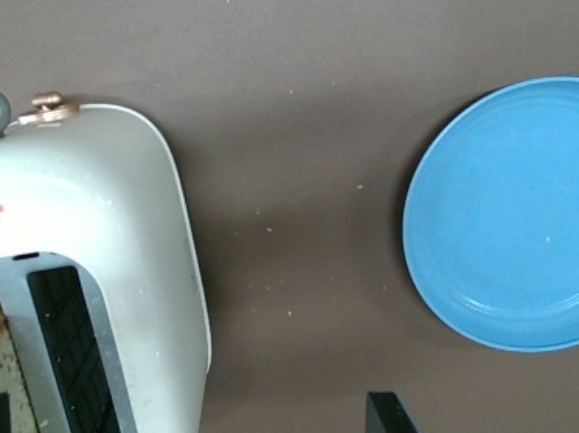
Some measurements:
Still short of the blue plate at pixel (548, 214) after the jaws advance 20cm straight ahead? Yep.
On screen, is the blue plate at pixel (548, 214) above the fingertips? Yep.
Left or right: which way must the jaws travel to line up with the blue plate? Right.
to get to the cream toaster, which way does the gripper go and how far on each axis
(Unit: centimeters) Left by 4cm / up by 3cm / forward by 12cm.
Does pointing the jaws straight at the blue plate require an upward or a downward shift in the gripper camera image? Up.
